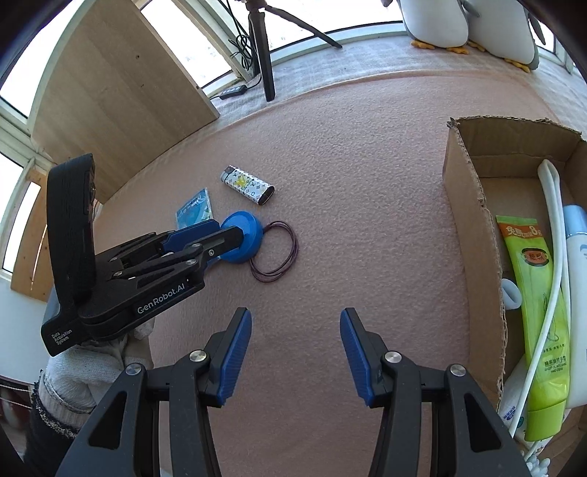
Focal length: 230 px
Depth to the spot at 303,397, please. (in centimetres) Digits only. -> 14.6
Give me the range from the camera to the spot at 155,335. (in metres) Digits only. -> 0.233
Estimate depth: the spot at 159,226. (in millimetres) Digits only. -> 297
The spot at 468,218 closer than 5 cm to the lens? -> nope
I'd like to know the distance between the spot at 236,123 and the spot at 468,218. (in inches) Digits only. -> 12.9
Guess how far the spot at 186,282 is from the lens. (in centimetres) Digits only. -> 12.2
